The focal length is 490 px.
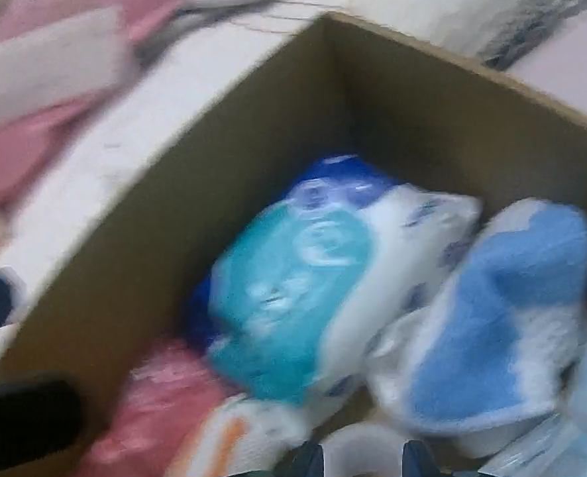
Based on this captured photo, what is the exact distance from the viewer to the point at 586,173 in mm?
150

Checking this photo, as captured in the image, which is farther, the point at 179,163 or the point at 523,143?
the point at 179,163

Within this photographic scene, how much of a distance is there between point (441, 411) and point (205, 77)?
8.74 inches

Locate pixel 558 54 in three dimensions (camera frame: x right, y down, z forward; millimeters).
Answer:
(182, -142, 304)

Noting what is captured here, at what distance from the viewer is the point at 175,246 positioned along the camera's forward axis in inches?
8.27

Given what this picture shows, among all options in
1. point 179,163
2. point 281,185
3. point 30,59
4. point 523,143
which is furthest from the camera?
point 30,59

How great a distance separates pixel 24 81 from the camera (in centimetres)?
28.3

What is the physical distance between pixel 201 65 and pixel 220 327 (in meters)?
0.166

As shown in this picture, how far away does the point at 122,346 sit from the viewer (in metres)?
0.212

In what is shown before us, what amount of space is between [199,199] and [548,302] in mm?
144

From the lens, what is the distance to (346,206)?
210mm

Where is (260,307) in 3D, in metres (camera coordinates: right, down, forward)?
(-0.014, 0.028, 0.201)

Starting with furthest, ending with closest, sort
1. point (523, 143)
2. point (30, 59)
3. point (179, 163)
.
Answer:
point (30, 59) → point (179, 163) → point (523, 143)

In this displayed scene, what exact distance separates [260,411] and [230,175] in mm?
100

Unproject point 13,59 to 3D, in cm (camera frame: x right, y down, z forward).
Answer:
(-18.4, -12.4, 27.2)

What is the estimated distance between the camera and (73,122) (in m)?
0.329

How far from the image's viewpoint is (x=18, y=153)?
305 millimetres

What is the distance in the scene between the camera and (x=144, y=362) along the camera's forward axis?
0.718 ft

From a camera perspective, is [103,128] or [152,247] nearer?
[152,247]

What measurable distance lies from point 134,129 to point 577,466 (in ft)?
0.858

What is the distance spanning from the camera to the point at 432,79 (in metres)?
0.183

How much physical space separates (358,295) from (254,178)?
72 mm

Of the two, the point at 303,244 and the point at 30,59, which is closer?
the point at 303,244
